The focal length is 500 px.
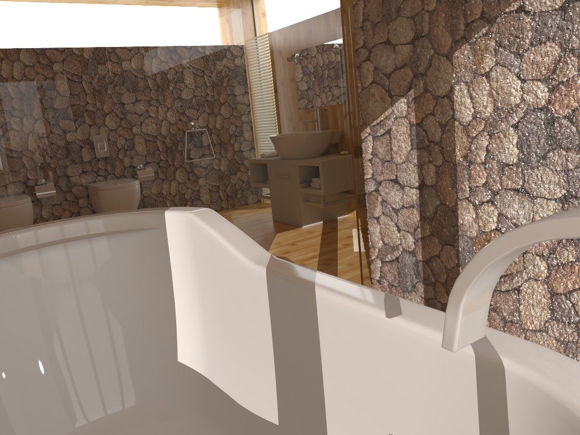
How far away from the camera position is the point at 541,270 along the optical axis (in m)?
1.74

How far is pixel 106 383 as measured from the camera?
161 cm

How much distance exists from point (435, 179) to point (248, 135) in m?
3.69

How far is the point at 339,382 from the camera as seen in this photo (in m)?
1.03

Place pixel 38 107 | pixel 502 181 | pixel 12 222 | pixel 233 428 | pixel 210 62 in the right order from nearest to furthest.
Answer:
pixel 233 428, pixel 502 181, pixel 12 222, pixel 38 107, pixel 210 62

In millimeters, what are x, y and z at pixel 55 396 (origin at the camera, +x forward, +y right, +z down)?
(1527, -712, 545)

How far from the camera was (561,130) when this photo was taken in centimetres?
159

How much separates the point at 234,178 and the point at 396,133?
346 cm

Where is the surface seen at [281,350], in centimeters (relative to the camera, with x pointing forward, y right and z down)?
(121, -2, 32)

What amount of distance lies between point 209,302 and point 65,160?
11.6 ft

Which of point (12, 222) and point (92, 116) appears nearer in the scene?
point (12, 222)

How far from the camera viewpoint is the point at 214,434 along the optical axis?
1454 mm

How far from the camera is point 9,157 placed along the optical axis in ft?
13.9

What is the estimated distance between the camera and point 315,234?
13.1ft

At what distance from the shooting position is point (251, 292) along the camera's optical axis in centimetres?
130

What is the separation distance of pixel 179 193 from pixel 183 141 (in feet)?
1.75

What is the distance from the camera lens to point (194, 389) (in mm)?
1581

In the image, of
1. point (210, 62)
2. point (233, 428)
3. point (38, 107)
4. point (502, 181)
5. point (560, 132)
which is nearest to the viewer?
point (233, 428)

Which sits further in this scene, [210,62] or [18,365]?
[210,62]

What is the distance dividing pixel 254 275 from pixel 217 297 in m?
0.25

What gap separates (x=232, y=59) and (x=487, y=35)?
3916mm

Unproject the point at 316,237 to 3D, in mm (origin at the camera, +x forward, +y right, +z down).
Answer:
(3895, 209, 152)

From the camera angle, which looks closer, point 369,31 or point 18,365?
point 18,365
